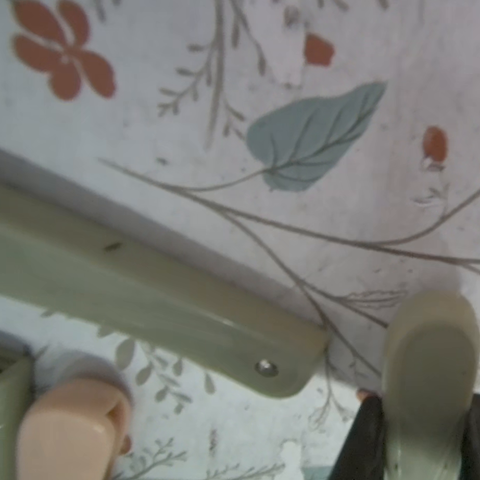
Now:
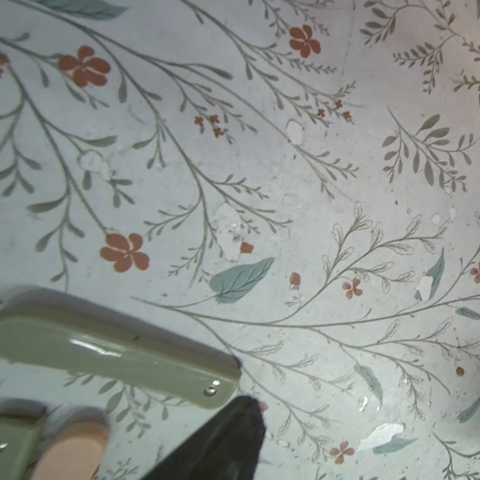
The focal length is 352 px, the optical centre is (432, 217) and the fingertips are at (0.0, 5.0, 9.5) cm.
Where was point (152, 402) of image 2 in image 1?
[185, 363]
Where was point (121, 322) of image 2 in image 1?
[97, 213]
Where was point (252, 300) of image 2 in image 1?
[340, 188]
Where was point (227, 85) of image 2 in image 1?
out of view
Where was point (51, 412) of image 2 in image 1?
[39, 354]
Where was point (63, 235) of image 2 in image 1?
out of view
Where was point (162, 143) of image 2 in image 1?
out of view
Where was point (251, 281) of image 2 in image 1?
[336, 142]
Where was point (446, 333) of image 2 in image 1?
out of view
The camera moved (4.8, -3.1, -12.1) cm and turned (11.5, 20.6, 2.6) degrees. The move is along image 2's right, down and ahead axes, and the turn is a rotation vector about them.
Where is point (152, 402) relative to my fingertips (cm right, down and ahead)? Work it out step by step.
Same point in image 1: (185, 363)
Lens distortion: small
Without the rotation = (185, 363) rotated by (-11.5, -20.6, -2.6) degrees = (-145, 584)
Shift in x = -145 - 152 = -297 px
Pixels from centre = -145 - 432 = -577 px
Depth = (focal length * move right - pixels from centre * move ahead) / shift = (352 * 4.8 - (-577) * (-12.1)) / (-297) = (1689.6 - 6981.7) / (-297) = -5292.1 / (-297) = 17.8 cm
Right of the camera ~ -14.2 cm
Down from the camera ~ 8.8 cm
Offset = (right, down, depth) - fingertips = (-14.2, 8.8, 17.8) - (0.0, 5.0, 9.5) = (-14.2, 3.8, 8.3) cm
Would closing now pinch that exact spot? no
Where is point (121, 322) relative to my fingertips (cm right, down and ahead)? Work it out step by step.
Same point in image 1: (97, 213)
Lens distortion: small
Without the rotation = (97, 213) rotated by (-11.5, -20.6, -2.6) degrees = (-316, 338)
Shift in x = -316 - 121 = -437 px
Pixels from centre = -316 - 432 = -748 px
Depth = (focal length * move right - pixels from centre * move ahead) / shift = (352 * 4.8 - (-748) * (-12.1)) / (-437) = (1689.6 - 9050.8) / (-437) = -7361.2 / (-437) = 16.8 cm
Right of the camera ~ -14.9 cm
Down from the camera ~ 4.7 cm
Offset = (right, down, depth) - fingertips = (-14.9, 4.7, 16.8) - (0.0, 5.0, 9.5) = (-14.9, -0.3, 7.3) cm
Would closing now pinch that exact spot? no
